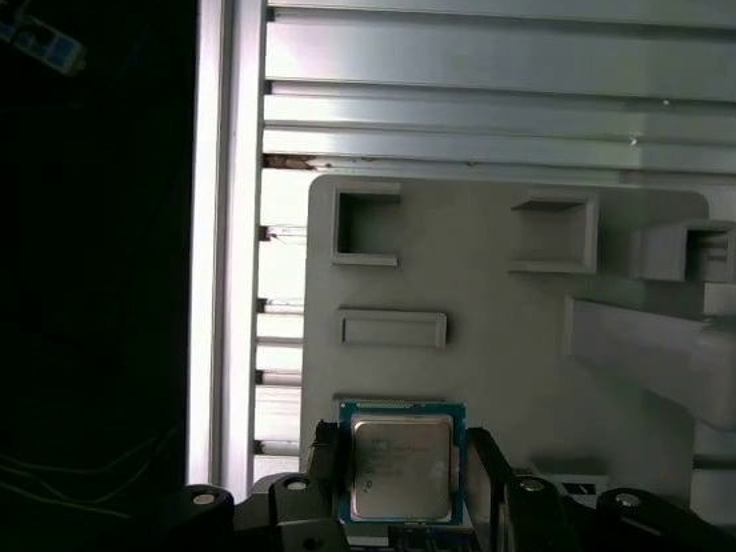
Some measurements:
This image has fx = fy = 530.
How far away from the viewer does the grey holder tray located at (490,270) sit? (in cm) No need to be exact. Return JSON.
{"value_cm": 28}
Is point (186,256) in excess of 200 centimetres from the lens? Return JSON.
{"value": false}
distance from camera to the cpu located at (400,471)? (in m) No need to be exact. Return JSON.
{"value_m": 0.15}
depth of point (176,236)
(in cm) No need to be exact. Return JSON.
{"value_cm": 112}
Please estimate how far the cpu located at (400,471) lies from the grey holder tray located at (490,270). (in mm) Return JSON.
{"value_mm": 153}
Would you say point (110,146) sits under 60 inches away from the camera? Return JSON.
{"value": true}
